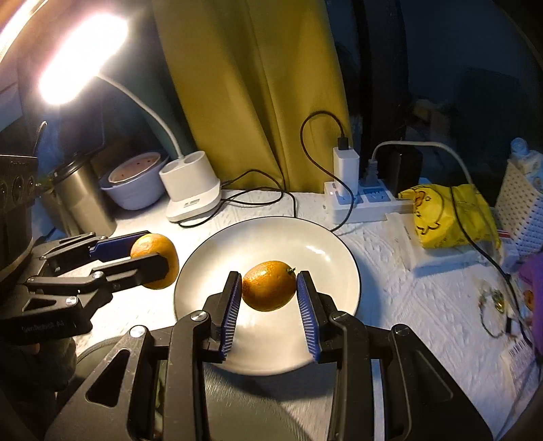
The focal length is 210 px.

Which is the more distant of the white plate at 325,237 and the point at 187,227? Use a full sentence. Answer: Between the white plate at 325,237 and the point at 187,227, the greater distance from the camera belongs to the point at 187,227.
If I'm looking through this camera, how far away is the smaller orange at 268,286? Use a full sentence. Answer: From the lens, the smaller orange at 268,286 is about 11.6 cm away.
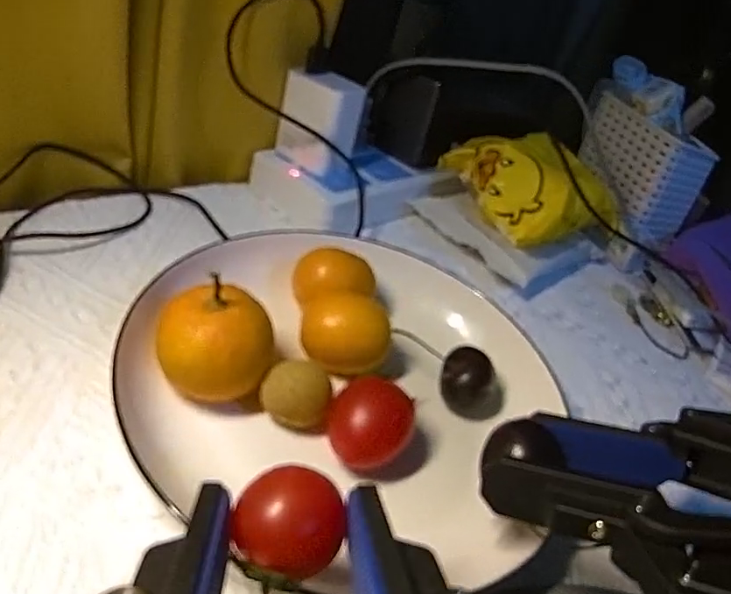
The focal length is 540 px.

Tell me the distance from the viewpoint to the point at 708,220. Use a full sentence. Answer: The distance from the camera to the point at 708,220 is 49.0 cm.
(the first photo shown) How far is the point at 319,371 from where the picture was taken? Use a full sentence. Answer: Relative to the camera, the point at 319,371 sits at a depth of 13.4 cm.
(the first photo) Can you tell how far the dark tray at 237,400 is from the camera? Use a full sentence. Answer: The dark tray at 237,400 lies at roughly 12.1 cm from the camera.
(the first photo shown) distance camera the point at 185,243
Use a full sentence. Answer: The estimated depth of the point at 185,243 from the camera is 28.2 cm.
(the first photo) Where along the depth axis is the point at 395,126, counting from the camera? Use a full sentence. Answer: From the lens, the point at 395,126 is about 25.9 cm away.
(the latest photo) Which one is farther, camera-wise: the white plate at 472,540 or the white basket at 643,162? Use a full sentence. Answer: Out of the white plate at 472,540 and the white basket at 643,162, the one further from the camera is the white basket.
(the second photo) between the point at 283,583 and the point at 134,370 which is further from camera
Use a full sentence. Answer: Of the pair the point at 283,583 and the point at 134,370, the one farther out is the point at 134,370.
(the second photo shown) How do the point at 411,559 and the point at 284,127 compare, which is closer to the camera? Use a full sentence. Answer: Of the two, the point at 411,559 and the point at 284,127, the one nearest the camera is the point at 411,559.
